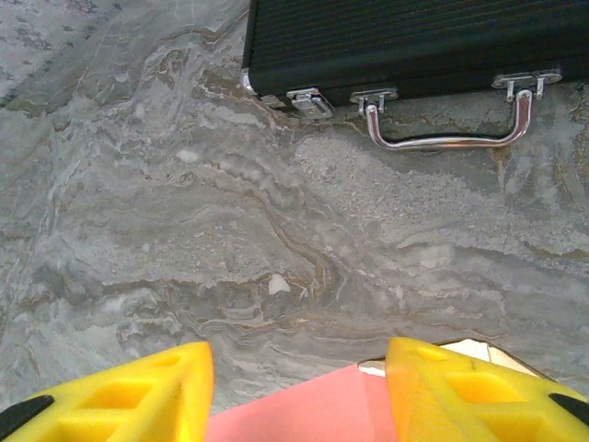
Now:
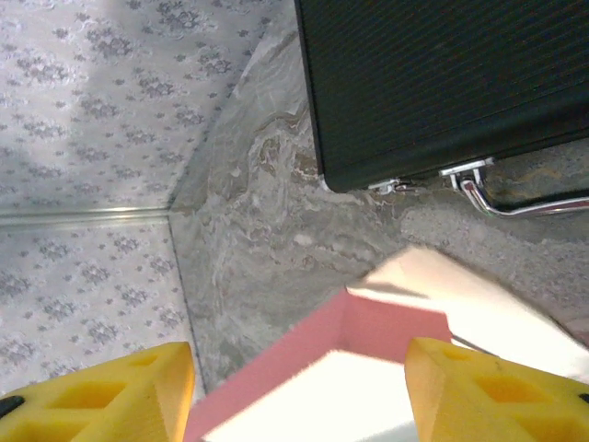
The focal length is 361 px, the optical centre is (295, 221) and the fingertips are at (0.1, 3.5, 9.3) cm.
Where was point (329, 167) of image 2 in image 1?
[256, 62]
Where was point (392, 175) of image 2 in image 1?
[315, 82]
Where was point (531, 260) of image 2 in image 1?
[398, 186]
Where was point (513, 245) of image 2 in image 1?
[388, 173]
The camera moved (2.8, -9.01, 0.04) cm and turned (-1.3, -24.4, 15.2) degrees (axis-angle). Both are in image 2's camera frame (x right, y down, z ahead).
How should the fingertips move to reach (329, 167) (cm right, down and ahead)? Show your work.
Match in image 1: (256, 62)
Lens distortion: small
Without the rotation = (256, 62) rotated by (1.3, 24.4, -15.2) degrees = (368, 44)
Shift in y = 44 - 167 = -123 px
Pixels from centre = 44 - 221 = -177 px
Depth = (focal length * move down - pixels from centre * move ahead) / shift = (361 * (-9.01) - (-177) * 0.04) / (-123) = (-3252.61 - (-7.08)) / (-123) = -3245.53 / (-123) = 26.4 cm
Right of the camera = (x - centre x) * depth / focal length = (329 - 295) * 26.4 / 361 = 2.5 cm
Down from the camera = (y - centre y) * depth / focal length = (167 - 221) * 26.4 / 361 = -3.9 cm
From the fingertips = (right, down, depth) - fingertips = (2.5, -3.9, 26.4) - (0.1, 3.5, 9.3) = (2.4, -7.4, 17.1) cm
Is that point where the fingertips would close? no
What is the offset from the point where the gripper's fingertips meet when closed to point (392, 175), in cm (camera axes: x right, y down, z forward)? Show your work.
Match in image 1: (315, 82)
Lens distortion: small
Without the rotation = (315, 82) rotated by (1.3, 24.4, -15.2) degrees = (437, 36)
Shift in y = 36 - 175 = -139 px
Pixels from centre = 36 - 221 = -185 px
Depth = (focal length * move down - pixels from centre * move ahead) / shift = (361 * (-9.01) - (-185) * 0.04) / (-139) = (-3252.61 - (-7.4)) / (-139) = -3245.21 / (-139) = 23.3 cm
Right of the camera = (x - centre x) * depth / focal length = (392 - 295) * 23.3 / 361 = 6.3 cm
Down from the camera = (y - centre y) * depth / focal length = (175 - 221) * 23.3 / 361 = -3.0 cm
From the fingertips = (right, down, depth) - fingertips = (6.3, -3.0, 23.3) - (0.1, 3.5, 9.3) = (6.2, -6.5, 14.0) cm
Is that point where the fingertips would close? no
